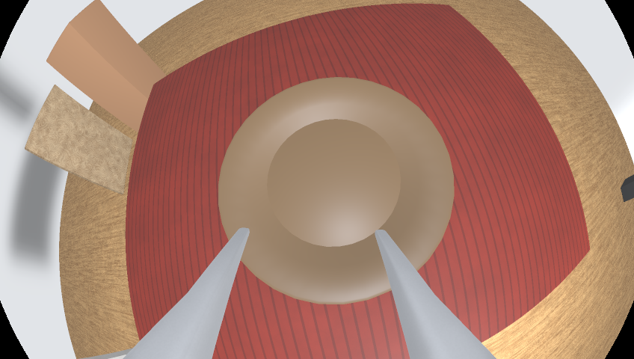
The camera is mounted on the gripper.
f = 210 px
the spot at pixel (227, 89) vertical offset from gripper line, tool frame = 0.089 meters up
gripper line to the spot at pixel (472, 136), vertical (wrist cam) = 0.042 meters up
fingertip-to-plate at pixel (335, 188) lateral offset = 0.022 meters right
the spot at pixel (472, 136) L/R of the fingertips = right
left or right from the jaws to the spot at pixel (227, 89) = left
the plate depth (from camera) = 0.209 meters
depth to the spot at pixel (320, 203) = 0.206 meters
